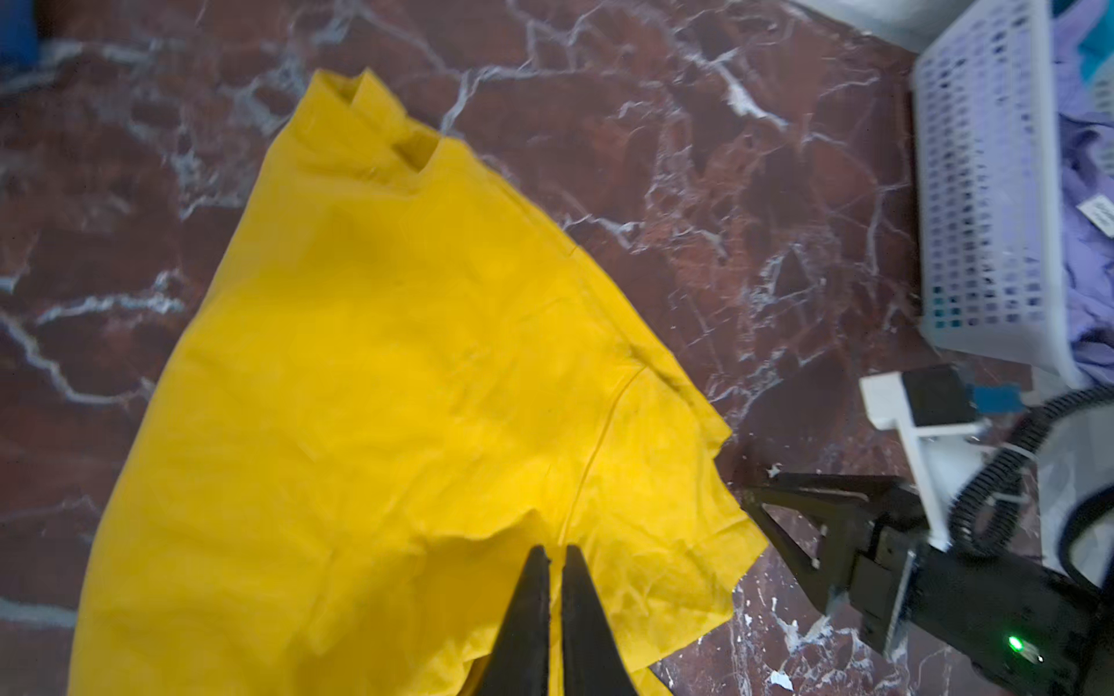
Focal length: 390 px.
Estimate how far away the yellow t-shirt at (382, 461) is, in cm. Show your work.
True size ≈ 36.5 cm
Endpoints: (170, 360), (721, 622)
Size in the image = √((721 - 170)² + (622 - 360)²) = 610 px
Distance = focal length · true size / size in the image = 390 · 36.5 / 610 = 23.3 cm
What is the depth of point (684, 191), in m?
0.31
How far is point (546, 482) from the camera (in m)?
0.24
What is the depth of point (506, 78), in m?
0.27
